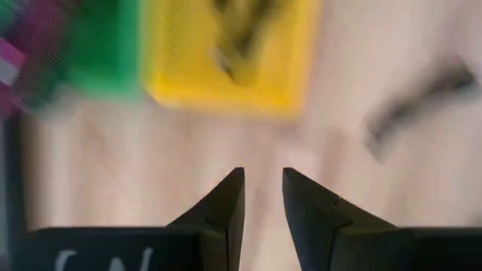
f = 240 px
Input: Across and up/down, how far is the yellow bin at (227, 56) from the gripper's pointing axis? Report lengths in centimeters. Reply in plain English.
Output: Go 2.5 cm left and 5.0 cm up.
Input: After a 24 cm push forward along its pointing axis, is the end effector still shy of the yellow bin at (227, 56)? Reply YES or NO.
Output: NO
